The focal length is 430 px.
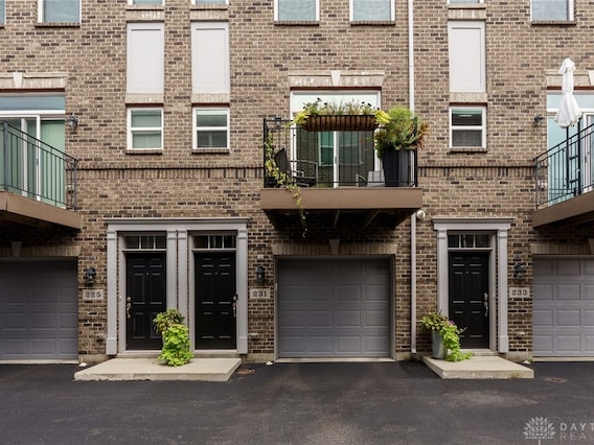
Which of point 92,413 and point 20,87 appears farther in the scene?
point 20,87

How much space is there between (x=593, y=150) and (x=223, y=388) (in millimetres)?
8232

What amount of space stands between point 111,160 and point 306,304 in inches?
201

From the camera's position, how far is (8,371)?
8449 millimetres

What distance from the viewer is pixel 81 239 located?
8942 millimetres

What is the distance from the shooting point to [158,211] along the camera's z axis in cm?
889

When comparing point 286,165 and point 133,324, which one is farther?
point 133,324

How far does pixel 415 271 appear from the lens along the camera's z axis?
874 centimetres

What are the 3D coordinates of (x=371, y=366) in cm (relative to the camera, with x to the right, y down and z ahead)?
(148, 284, 839)

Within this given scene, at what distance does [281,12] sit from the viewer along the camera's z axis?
9.10 meters

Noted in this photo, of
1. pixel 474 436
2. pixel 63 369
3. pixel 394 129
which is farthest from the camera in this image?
pixel 63 369

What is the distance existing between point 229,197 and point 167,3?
4.29m

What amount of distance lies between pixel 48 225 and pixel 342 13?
7.38 meters

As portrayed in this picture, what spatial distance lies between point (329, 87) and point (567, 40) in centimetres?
507

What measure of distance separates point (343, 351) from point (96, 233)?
225 inches

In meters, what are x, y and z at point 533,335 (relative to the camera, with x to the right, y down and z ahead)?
(4.99, 2.39, 8.89)

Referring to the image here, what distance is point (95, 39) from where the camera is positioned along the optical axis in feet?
29.7

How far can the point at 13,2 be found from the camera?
907 centimetres

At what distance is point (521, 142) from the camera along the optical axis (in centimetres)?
878

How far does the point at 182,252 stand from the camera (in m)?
8.82

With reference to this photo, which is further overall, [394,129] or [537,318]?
[537,318]

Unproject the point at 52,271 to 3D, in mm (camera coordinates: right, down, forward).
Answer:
(-5223, 1041, 9231)

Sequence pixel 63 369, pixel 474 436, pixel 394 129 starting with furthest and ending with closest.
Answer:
pixel 63 369
pixel 394 129
pixel 474 436
